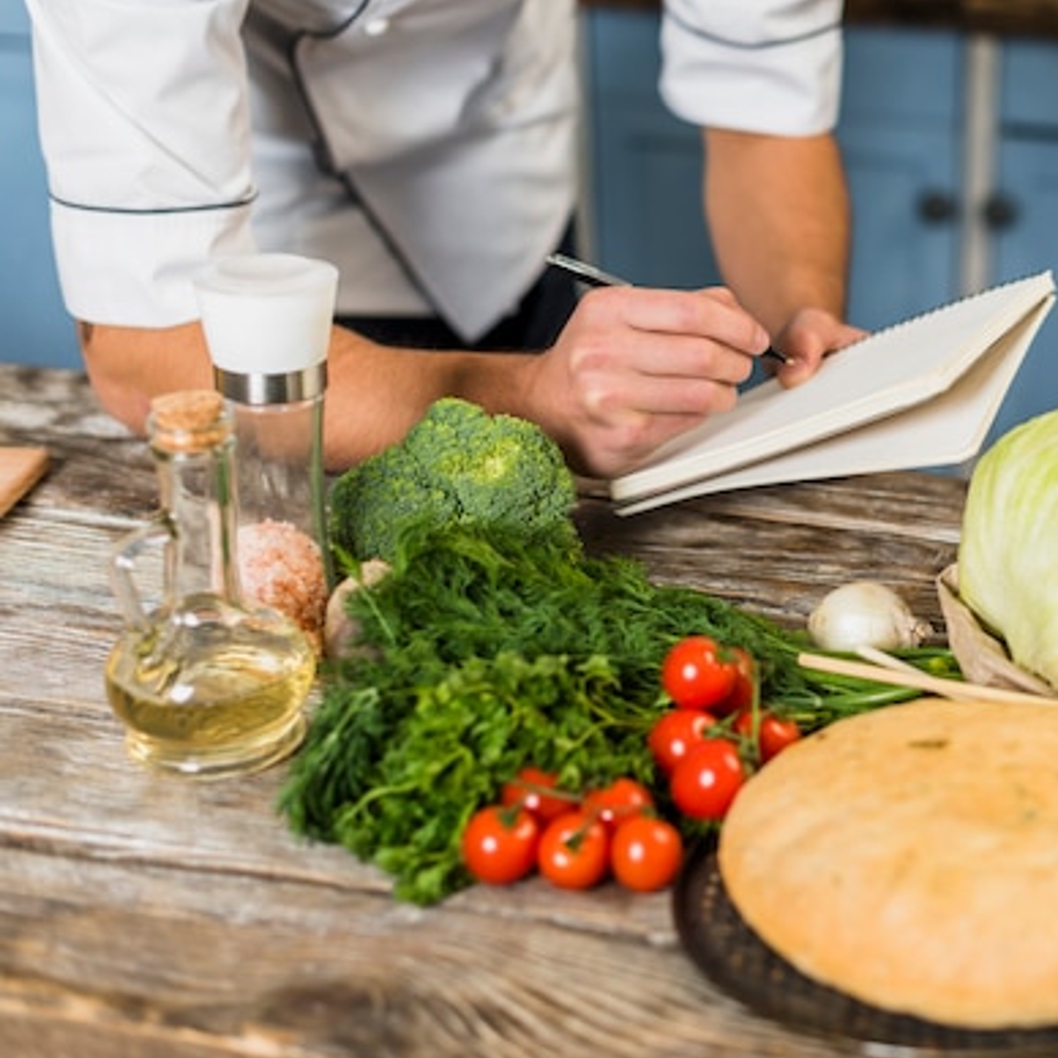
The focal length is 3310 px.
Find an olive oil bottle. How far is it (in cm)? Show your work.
Location: (200, 617)
Edges: (175, 394), (219, 773)
Apparent size = √((219 - 175)² + (773 - 394)²) = 382 px
Physical size ≈ 16.9 cm
Depth = focal length × physical size / apparent size = 3310 × 16.9 / 382 = 146.4 cm
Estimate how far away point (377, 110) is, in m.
2.18
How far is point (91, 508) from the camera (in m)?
1.78
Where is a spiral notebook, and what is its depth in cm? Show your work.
Location: (863, 404)
Edges: (617, 508), (1053, 301)
Apparent size = √((1053 - 617)² + (508 - 301)²) = 483 px
Physical size ≈ 25.2 cm
Depth = focal length × physical size / apparent size = 3310 × 25.2 / 483 = 172.7 cm
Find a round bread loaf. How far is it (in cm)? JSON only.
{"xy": [980, 863], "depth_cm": 132.5}
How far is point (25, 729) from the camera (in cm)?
152.4
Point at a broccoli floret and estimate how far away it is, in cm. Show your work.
Location: (451, 481)
Edges: (331, 508), (563, 456)
Apparent size = √((563 - 331)² + (508 - 456)²) = 238 px
Physical size ≈ 11.8 cm
Depth = focal length × physical size / apparent size = 3310 × 11.8 / 238 = 164.1 cm
